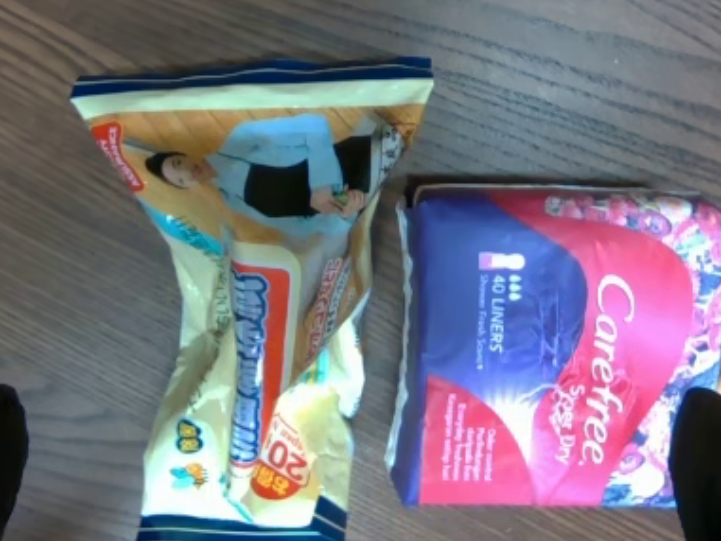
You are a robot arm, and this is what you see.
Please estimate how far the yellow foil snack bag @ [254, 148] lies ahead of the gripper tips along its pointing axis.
About 135 millimeters
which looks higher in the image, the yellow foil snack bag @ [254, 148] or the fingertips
The yellow foil snack bag @ [254, 148]
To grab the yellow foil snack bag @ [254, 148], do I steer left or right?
Left
